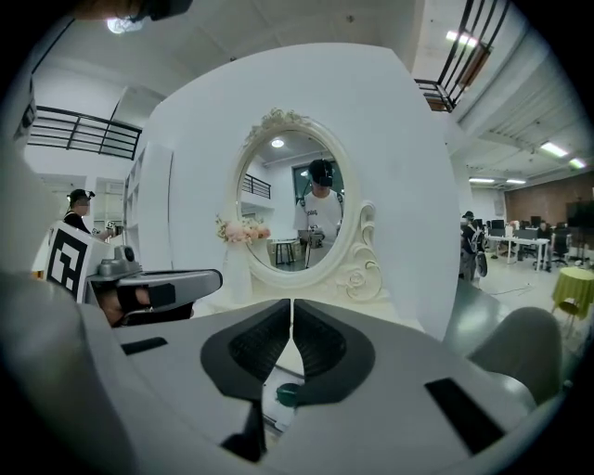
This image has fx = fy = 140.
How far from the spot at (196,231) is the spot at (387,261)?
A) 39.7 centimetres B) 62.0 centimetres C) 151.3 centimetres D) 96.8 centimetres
D
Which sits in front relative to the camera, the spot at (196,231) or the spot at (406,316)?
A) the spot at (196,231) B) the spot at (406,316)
B
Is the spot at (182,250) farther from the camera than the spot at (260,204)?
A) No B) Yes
B
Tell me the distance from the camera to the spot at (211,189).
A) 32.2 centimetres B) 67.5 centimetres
B
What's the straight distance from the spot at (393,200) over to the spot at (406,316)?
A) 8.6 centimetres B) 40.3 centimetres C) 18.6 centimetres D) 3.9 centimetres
B
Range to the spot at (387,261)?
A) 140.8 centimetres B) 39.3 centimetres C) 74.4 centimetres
B
